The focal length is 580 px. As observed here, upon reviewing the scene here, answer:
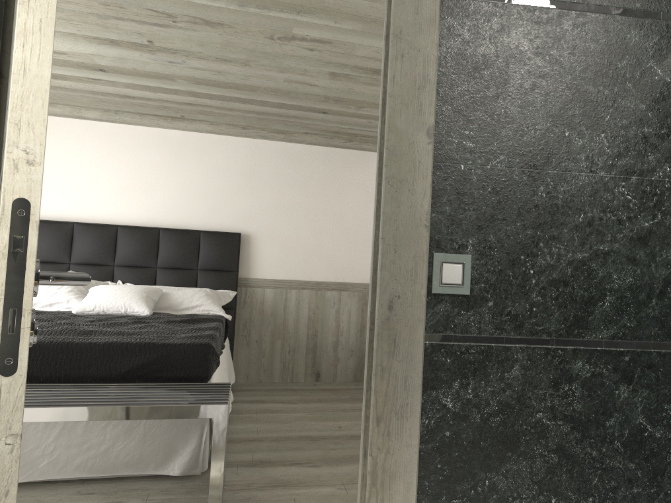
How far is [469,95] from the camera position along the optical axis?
1.84 m

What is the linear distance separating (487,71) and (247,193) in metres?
4.99

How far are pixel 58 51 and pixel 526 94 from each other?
3978mm

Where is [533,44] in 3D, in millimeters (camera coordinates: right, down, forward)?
(653, -688, 1840)

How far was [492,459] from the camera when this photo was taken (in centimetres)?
180

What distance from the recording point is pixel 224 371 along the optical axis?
196 inches

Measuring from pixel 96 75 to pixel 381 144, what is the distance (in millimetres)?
4051

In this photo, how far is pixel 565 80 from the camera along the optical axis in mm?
1831

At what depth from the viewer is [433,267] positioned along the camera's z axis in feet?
5.95

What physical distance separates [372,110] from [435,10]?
12.0 ft

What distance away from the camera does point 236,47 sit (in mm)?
4189

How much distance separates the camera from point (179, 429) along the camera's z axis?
3.60 metres

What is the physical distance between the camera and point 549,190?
71.7 inches

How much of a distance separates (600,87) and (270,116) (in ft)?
14.7

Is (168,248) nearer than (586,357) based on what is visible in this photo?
No

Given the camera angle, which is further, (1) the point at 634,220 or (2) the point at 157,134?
(2) the point at 157,134

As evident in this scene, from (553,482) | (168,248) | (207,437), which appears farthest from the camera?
(168,248)

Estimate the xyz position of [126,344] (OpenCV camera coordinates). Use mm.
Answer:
(-1210, 543, 3620)

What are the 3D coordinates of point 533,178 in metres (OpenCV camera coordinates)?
(0.65, -0.24, 1.82)

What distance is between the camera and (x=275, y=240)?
6638 mm

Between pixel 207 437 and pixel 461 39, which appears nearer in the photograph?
pixel 461 39

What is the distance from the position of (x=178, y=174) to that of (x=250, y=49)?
2.62m

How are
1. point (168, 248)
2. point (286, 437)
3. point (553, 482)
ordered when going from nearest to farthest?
point (553, 482)
point (286, 437)
point (168, 248)
